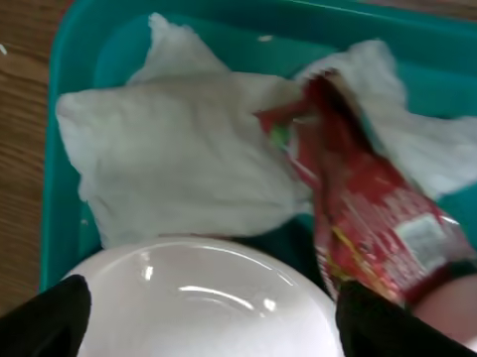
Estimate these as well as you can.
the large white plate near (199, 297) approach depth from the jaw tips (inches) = 2.3
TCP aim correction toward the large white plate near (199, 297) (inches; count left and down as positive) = 0.3, 2.4
